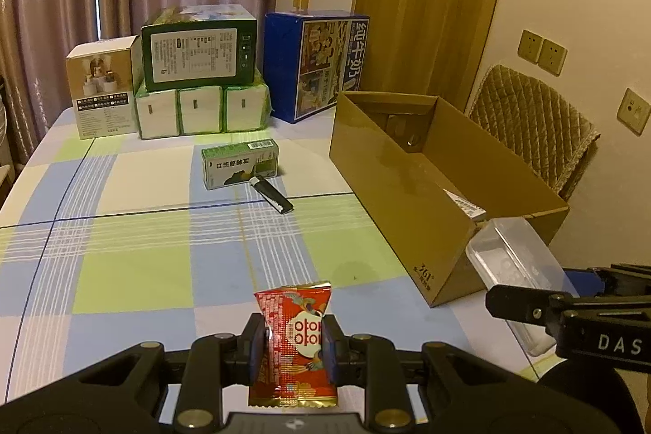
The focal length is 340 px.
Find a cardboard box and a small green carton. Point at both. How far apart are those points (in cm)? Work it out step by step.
Cardboard box: at (400, 149), depth ~ 38.4 cm
Small green carton: at (229, 163), depth ~ 48.7 cm
Offset in the image plane ~ 22.3 cm
Depth offset = 48.7 - 38.4 = 10.3 cm
Distance = sqrt(offset in the image plane**2 + depth offset**2) = sqrt(22.3**2 + 10.3**2) = 24.6 cm
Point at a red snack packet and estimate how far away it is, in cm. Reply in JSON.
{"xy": [292, 376], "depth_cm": 14.5}
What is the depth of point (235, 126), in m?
0.635
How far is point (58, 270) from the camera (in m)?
0.365
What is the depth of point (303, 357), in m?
0.148
